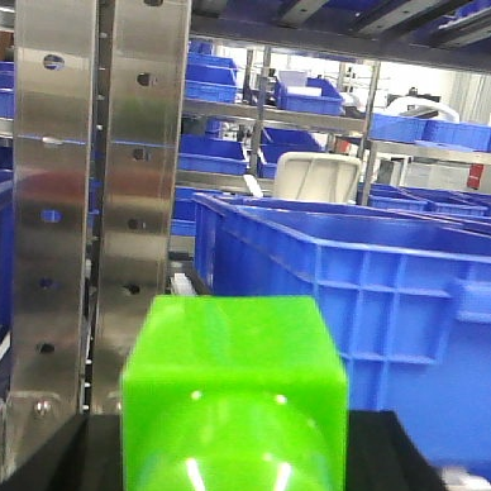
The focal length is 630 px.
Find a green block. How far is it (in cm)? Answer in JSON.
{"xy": [234, 380], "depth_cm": 8.9}
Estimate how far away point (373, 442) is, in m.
0.104
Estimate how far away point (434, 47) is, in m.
1.212
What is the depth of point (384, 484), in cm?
9.4
